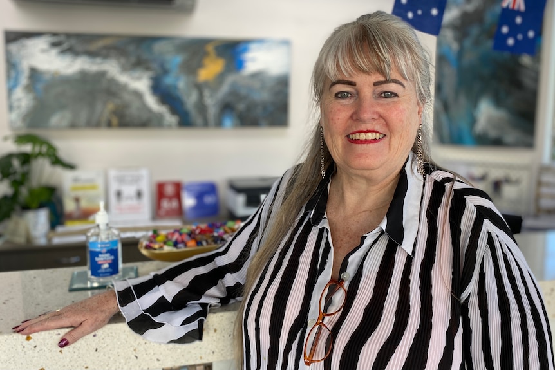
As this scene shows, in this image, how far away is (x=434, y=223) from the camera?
1.07 metres

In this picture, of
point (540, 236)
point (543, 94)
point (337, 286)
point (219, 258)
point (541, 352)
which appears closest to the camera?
point (541, 352)

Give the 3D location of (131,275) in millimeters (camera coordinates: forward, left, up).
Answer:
(1456, 446, -276)

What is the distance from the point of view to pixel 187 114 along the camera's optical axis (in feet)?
10.8

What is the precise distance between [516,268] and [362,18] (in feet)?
2.13

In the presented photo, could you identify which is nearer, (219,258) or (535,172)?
(219,258)

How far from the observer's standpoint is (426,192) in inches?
44.2

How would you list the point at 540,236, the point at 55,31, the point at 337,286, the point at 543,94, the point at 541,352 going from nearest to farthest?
the point at 541,352 < the point at 337,286 < the point at 540,236 < the point at 55,31 < the point at 543,94

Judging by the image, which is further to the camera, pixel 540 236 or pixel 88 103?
pixel 88 103

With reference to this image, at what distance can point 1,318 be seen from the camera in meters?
1.16

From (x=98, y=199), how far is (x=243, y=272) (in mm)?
2219

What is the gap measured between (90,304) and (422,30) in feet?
4.21

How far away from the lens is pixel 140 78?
3.18 m

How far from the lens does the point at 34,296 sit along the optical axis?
1305mm

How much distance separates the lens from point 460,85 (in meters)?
4.28

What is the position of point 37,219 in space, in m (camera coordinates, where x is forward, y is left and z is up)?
(2.97, 1.49, -0.22)

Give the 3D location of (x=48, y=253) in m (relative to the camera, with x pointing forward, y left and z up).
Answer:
(2.86, 1.37, -0.41)

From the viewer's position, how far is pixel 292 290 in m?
1.11

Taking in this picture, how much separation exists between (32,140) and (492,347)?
9.20ft

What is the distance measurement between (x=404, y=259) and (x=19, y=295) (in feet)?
3.39

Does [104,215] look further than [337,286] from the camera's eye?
Yes

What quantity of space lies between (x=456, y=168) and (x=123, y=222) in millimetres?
2923

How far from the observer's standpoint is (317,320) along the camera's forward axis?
1045 millimetres
